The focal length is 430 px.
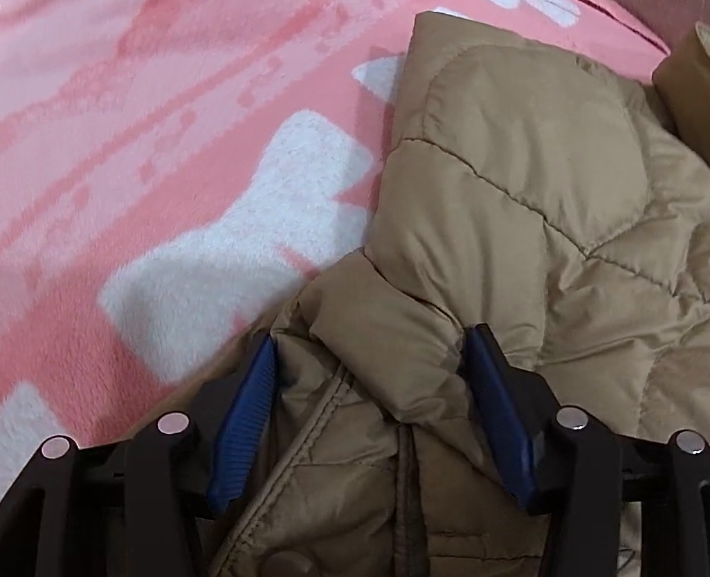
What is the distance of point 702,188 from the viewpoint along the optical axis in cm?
15.1

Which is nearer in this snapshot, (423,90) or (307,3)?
(423,90)

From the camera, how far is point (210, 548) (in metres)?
0.083

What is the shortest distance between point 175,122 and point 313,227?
0.084m

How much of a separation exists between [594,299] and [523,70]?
9.6 cm

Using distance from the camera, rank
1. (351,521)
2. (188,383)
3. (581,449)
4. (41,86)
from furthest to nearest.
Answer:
(41,86) → (188,383) → (351,521) → (581,449)

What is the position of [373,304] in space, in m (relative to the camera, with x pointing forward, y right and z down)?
(0.111, 0.005, 0.004)

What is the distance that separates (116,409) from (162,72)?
0.533 feet

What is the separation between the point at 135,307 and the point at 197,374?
3.0 cm

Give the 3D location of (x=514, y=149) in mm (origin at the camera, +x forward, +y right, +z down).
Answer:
(124, 51, -43)

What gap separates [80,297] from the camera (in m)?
0.119

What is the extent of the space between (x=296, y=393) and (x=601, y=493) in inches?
3.03

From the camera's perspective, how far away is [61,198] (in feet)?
0.453

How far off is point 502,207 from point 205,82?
0.151 metres

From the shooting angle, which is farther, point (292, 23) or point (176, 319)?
point (292, 23)

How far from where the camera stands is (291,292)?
5.22 inches

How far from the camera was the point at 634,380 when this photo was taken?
0.102 meters

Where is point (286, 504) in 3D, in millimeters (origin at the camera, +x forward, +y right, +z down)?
(89, -16, 50)

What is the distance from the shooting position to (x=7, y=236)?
125 mm

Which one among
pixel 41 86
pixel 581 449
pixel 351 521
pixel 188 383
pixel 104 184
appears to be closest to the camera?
pixel 581 449

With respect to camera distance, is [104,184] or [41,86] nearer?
[104,184]

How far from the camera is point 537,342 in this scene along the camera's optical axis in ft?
0.361

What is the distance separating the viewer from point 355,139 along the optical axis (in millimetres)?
168
